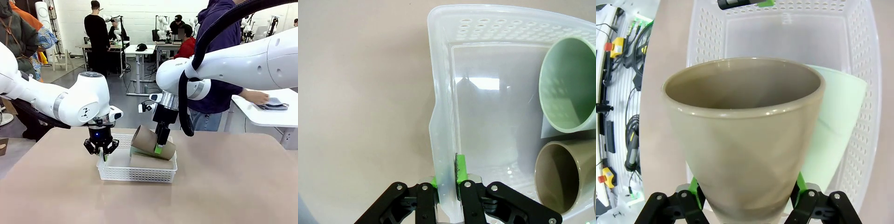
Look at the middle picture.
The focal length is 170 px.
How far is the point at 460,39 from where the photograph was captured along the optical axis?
0.15 meters

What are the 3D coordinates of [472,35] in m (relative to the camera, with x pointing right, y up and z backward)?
(0.024, 0.072, -0.143)

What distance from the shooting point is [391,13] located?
15.9cm

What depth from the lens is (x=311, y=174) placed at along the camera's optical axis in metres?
0.23

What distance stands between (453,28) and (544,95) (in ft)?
0.41

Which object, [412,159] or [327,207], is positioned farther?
[327,207]

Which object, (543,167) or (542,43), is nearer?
(542,43)

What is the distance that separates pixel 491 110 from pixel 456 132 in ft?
0.15

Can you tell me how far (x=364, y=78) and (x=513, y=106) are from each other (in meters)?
0.18

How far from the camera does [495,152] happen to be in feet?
0.65

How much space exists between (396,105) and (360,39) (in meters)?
0.09

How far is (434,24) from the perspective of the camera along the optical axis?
93mm

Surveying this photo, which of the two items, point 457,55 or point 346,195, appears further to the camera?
point 346,195

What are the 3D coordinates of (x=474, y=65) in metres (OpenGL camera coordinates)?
(0.029, 0.051, -0.170)

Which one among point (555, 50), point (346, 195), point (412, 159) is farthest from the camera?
point (346, 195)

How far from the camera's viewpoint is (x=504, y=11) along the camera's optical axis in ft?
0.30

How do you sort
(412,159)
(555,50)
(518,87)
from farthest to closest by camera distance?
(412,159) → (518,87) → (555,50)

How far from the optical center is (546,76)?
16.1 cm

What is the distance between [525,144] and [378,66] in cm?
20.1

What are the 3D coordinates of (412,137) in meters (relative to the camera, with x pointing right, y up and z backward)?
(-0.041, -0.027, -0.200)

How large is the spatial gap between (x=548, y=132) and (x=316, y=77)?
1.055ft

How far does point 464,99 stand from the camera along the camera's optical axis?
182 millimetres

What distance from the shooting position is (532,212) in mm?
75
